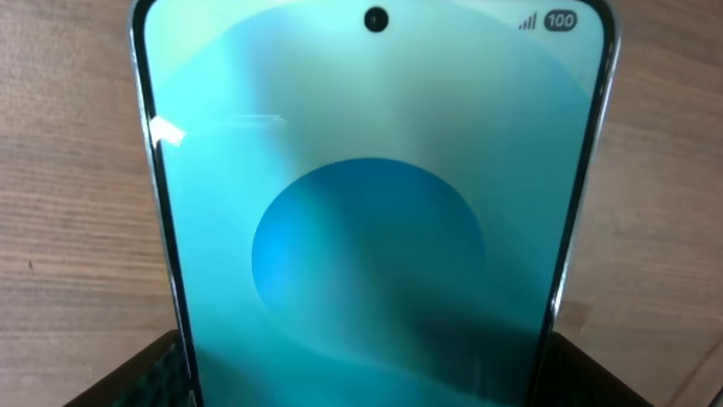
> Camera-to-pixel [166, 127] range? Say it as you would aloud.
Seven centimetres
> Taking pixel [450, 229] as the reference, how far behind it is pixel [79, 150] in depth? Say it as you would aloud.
Nine centimetres
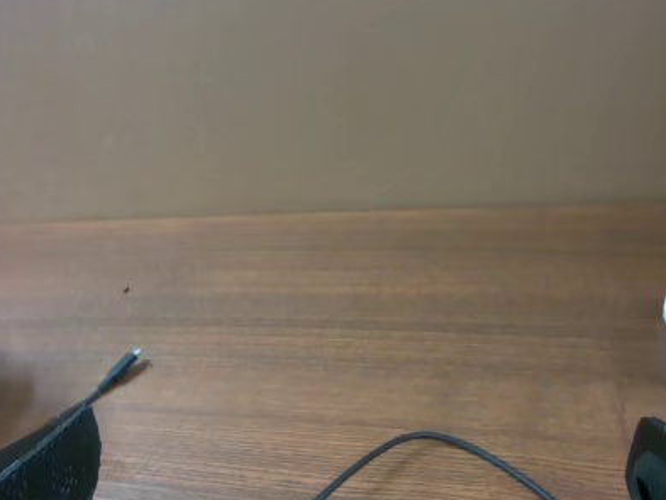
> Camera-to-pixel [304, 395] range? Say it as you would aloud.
Thirty-seven centimetres
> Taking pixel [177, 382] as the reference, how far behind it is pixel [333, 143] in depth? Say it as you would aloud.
Twenty centimetres
